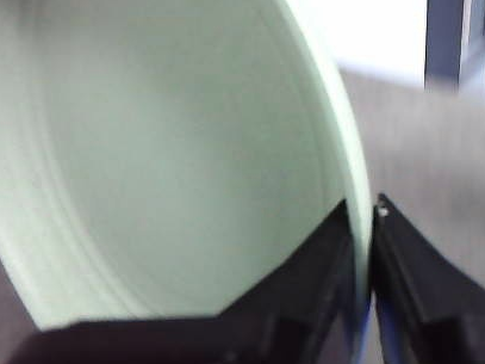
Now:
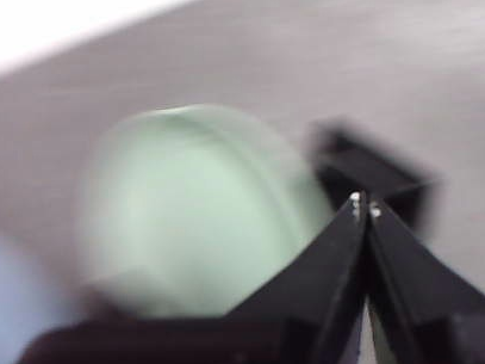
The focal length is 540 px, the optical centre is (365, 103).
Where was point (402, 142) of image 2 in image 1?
hidden
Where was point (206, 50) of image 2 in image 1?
hidden
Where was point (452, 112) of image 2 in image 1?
hidden
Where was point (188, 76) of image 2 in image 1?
hidden
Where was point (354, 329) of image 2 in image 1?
on the gripper
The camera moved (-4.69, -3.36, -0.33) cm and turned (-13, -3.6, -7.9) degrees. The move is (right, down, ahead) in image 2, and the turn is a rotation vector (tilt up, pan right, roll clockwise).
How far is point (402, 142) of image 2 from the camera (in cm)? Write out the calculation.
Same point in image 1: hidden, so can't triangulate
Depth ≈ 60.3 cm
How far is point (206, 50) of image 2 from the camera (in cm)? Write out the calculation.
Same point in image 1: hidden, so can't triangulate
Depth ≈ 71.3 cm
